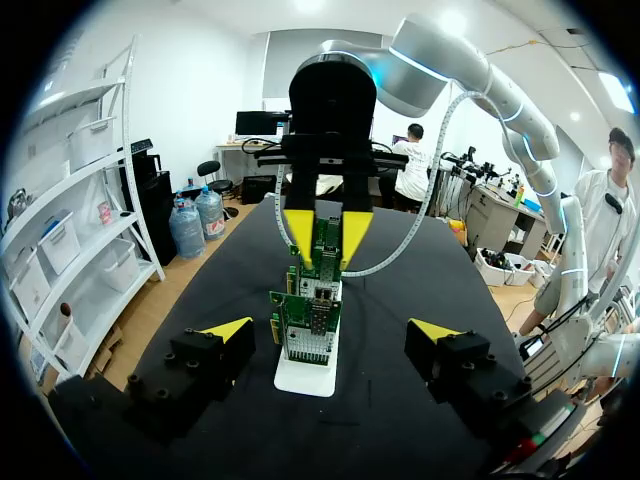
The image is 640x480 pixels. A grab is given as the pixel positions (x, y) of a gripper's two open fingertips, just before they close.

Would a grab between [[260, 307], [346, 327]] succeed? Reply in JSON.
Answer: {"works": true}

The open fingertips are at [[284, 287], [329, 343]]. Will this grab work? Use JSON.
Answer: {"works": false, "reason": "blocked"}

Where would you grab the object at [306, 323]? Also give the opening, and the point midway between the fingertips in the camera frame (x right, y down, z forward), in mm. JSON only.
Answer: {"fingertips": [[263, 309], [345, 314]], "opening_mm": 76, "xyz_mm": [-23, 62, 185]}

